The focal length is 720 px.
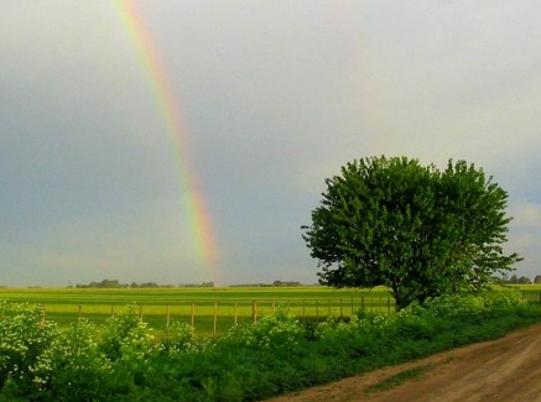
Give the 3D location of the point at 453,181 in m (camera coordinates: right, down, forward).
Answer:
(11.11, -1.20, 43.18)

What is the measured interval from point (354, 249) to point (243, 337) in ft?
67.5

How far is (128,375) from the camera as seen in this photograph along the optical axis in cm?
1443

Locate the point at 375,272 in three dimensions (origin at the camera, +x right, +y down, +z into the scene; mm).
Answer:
(6132, 4159, 41903)

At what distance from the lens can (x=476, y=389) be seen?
16.5m

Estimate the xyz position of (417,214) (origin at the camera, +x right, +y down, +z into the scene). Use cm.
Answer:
(857, 79, 4161)

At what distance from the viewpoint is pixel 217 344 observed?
67.3 feet

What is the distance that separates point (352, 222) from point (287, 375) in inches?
948

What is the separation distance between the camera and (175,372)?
15555mm

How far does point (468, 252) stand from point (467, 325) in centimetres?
1112

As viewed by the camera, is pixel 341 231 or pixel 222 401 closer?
pixel 222 401

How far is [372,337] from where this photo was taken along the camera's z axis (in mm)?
24984

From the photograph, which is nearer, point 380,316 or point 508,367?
point 508,367

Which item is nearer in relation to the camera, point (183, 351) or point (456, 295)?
point (183, 351)

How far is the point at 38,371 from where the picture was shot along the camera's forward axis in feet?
44.2

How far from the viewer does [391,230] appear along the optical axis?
41.3 m

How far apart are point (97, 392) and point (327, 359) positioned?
833cm

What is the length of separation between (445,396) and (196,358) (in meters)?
5.72

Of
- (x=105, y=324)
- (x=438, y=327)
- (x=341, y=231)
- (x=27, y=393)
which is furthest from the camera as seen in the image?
(x=341, y=231)

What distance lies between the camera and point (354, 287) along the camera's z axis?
145 ft

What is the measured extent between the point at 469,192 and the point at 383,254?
6849 mm

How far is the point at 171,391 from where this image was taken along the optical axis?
47.5 feet

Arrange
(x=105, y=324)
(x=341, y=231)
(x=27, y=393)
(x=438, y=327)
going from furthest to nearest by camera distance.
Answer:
(x=341, y=231), (x=438, y=327), (x=105, y=324), (x=27, y=393)
